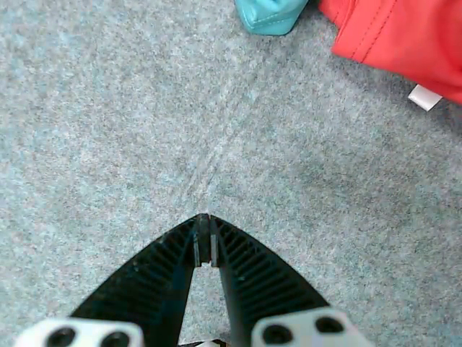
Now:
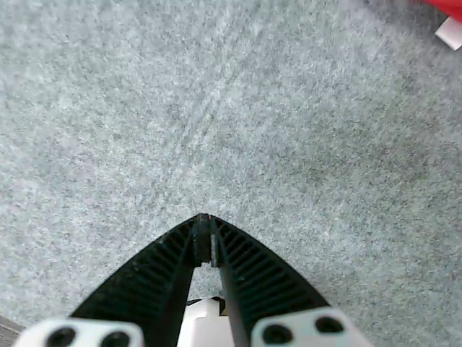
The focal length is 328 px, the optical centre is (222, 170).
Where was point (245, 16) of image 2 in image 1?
[244, 85]
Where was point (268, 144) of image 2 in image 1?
[265, 193]
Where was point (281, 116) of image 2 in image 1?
[277, 169]
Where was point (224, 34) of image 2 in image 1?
[227, 99]
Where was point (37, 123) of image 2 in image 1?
[59, 173]
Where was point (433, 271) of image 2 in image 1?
[425, 315]
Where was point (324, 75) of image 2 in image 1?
[313, 133]
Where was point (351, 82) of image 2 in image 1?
[337, 140]
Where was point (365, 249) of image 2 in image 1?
[359, 293]
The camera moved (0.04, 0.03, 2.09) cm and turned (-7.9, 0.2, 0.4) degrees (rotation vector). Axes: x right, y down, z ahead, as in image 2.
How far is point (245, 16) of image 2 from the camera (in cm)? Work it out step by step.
Same point in image 1: (244, 85)
Lens distortion: small
With the camera's turn undone = (244, 85) rotated by (7.9, -0.2, -0.4) degrees = (243, 34)
Parallax in y = 34 - 16 = 18 px
Pixels from centre = 34 - 170 = -136 px
Depth = (focal length · move down - pixels from centre · move ahead) / parallax = (328 · 0.03 - (-136) · 2.09) / 18 = (9.84 - (-284.24)) / 18 = 294.08 / 18 = 16.3 cm
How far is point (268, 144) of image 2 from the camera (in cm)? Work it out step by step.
Same point in image 1: (265, 193)
Lens distortion: small
With the camera's turn undone = (265, 193) rotated by (7.9, -0.2, -0.4) degrees = (264, 147)
Parallax in x = 264 - 268 = -4 px, too small to triangulate
Depth ≈ 18.4 cm
